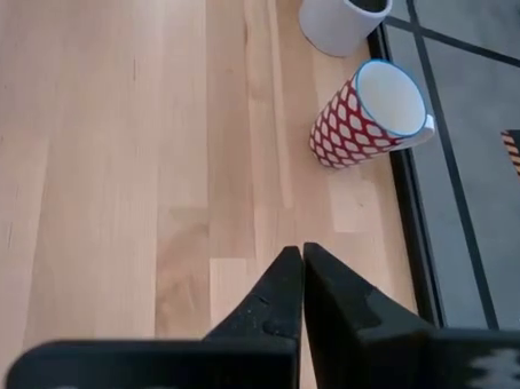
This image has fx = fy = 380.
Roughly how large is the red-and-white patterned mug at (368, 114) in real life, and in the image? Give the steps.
Actual size ≈ 12.3 cm
Endpoints: (309, 144), (418, 90)
Size in pixels = sqrt((418 - 309)^2 + (144 - 90)^2) = 122 px
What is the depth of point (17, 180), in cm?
29.6
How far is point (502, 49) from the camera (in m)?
2.406
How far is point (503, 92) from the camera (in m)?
2.246
